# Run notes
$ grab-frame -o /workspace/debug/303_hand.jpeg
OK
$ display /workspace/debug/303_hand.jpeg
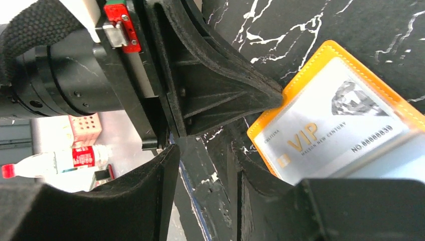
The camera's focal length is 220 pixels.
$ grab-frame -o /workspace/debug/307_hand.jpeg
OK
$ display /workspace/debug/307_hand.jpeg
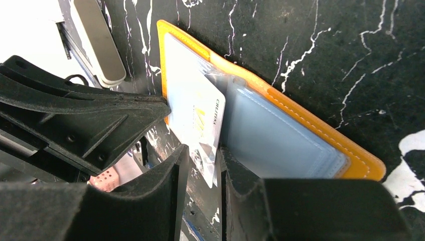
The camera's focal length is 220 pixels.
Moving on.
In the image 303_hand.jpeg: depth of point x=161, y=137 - 0.142 m
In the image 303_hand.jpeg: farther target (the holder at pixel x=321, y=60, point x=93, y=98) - The holder at pixel x=321, y=60
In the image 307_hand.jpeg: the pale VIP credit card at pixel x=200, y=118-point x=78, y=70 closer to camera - The pale VIP credit card at pixel x=200, y=118
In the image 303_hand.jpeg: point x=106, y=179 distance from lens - 0.584 m
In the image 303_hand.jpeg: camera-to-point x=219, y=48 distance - 0.134 m
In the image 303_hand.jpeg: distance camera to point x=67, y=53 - 0.108 m
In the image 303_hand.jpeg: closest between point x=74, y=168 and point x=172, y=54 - Point x=172, y=54
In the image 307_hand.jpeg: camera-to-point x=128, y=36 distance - 0.229 m
